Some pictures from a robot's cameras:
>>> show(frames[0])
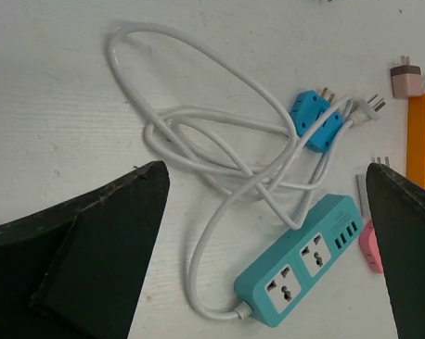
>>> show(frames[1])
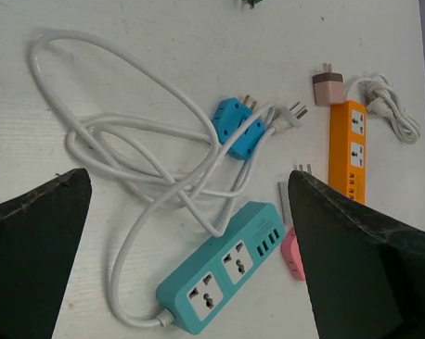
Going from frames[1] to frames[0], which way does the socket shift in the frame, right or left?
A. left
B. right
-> B
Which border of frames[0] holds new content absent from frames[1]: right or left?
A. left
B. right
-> A
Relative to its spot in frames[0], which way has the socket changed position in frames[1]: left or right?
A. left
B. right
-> A
